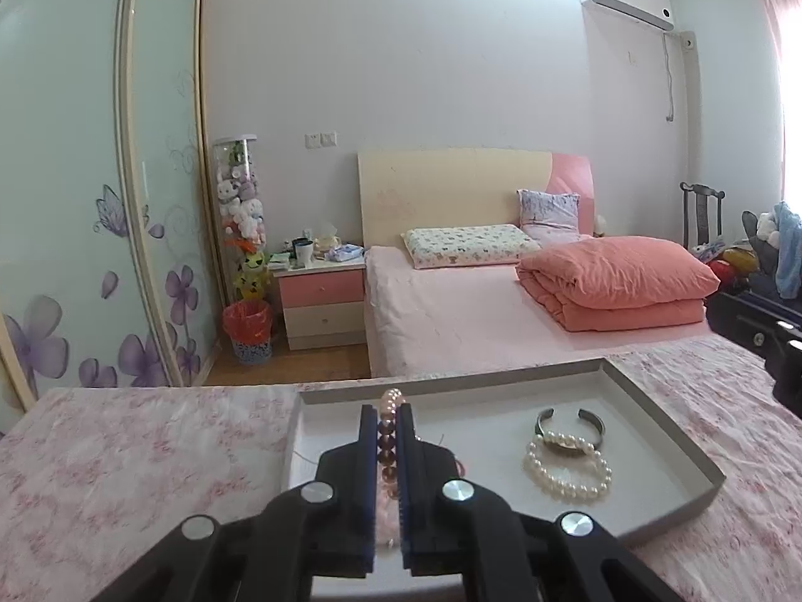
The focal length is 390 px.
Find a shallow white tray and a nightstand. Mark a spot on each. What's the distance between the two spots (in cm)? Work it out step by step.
Shallow white tray: at (482, 418), depth ≈ 34.9 cm
Nightstand: at (322, 296), depth ≈ 195.4 cm
Difference across the image ≈ 46.9 cm
Depth difference = 195.4 - 34.9 = 160.5 cm
Distance = sqrt(difference across the image^2 + depth difference^2) = sqrt(46.9^2 + 160.5^2) = 167.2 cm
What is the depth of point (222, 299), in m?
2.184
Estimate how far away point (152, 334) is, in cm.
136.7
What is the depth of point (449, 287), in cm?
155.7
